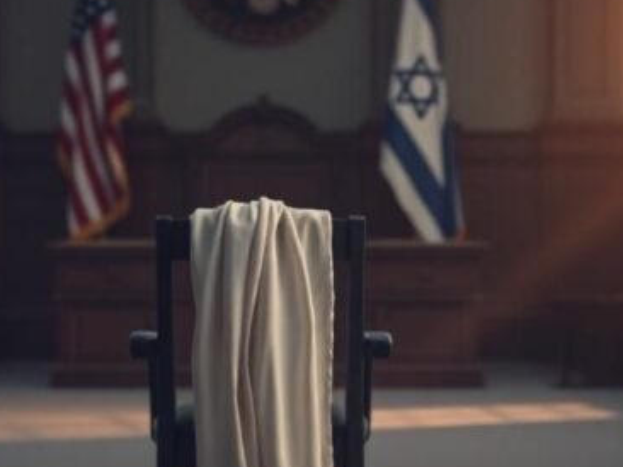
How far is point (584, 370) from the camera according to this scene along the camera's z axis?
9442 mm

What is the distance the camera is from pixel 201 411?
2419mm

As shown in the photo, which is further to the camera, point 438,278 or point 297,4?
point 297,4

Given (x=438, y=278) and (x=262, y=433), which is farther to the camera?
(x=438, y=278)

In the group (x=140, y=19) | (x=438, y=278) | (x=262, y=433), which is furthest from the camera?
(x=140, y=19)

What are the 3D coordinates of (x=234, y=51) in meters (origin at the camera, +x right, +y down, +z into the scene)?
(-0.60, -1.38, 10.22)

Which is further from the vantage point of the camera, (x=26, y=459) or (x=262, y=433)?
(x=26, y=459)

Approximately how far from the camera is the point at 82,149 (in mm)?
9183

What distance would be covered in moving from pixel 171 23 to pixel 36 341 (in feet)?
8.65

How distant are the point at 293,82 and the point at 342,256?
7.74m

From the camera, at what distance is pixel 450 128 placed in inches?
355

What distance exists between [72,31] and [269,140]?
1655 mm

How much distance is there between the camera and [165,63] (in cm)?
1020

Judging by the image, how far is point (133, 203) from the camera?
32.6 feet

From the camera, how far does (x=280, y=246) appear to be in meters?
2.50

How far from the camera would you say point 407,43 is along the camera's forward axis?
9029mm

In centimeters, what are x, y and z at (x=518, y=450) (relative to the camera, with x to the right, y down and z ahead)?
(77, 81, 493)

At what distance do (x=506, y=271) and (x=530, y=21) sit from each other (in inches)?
76.1

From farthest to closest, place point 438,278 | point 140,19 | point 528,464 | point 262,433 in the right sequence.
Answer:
point 140,19, point 438,278, point 528,464, point 262,433

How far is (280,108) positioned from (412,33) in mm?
1308

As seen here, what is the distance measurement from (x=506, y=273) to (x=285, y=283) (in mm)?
7809

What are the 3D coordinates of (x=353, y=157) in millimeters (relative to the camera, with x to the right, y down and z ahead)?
(310, -565, 10004)

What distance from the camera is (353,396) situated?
2546 mm
